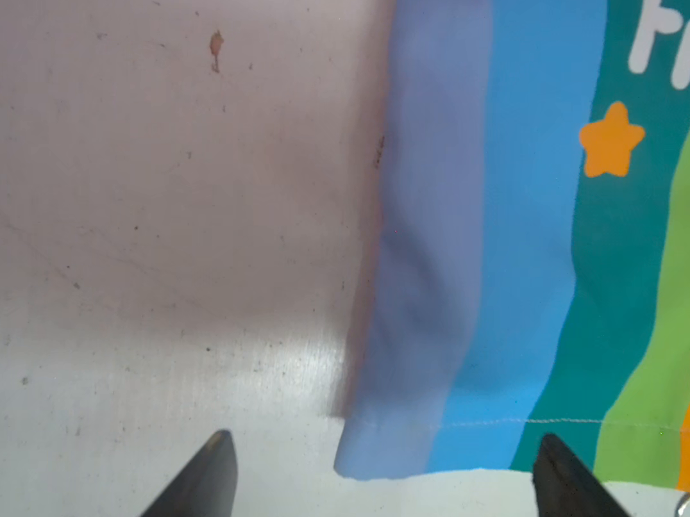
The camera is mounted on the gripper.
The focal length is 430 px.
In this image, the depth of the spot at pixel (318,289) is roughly 14.1 cm.
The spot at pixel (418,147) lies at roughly 12.5 cm from the camera.
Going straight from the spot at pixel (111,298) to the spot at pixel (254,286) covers 4.2 cm.
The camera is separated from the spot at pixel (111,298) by 13.8 cm.
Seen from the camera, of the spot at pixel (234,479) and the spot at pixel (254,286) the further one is the spot at pixel (254,286).
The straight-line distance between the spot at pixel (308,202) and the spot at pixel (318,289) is 2.6 cm.
